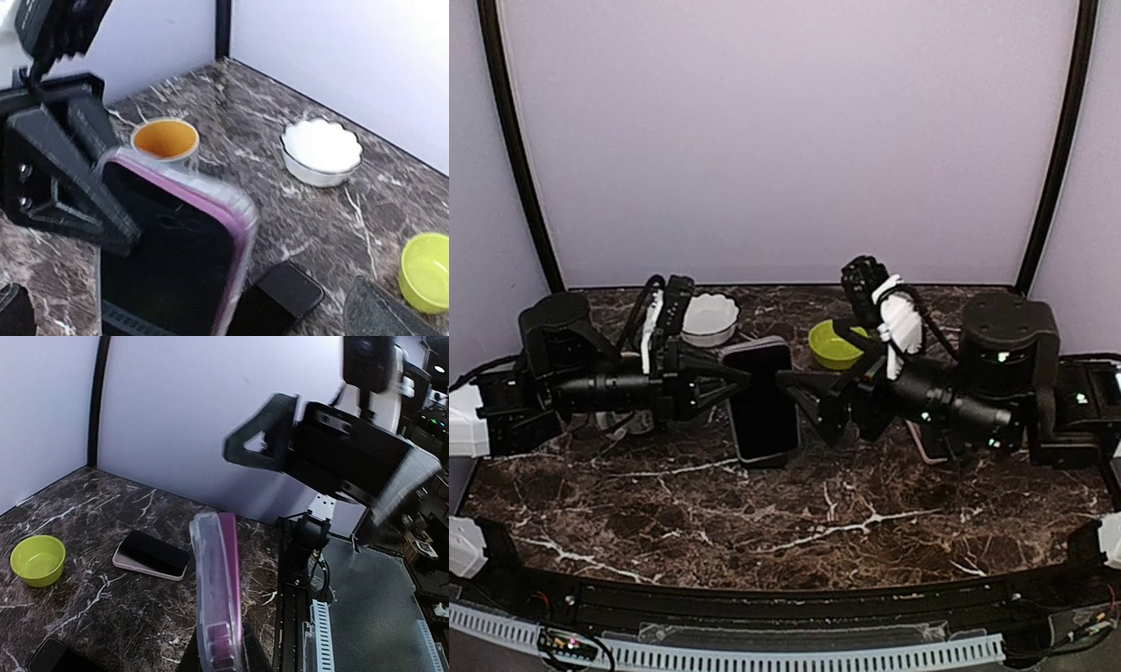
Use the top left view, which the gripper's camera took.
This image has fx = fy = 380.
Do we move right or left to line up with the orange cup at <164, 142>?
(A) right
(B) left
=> B
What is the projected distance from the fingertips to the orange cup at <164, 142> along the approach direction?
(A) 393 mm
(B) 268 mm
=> A
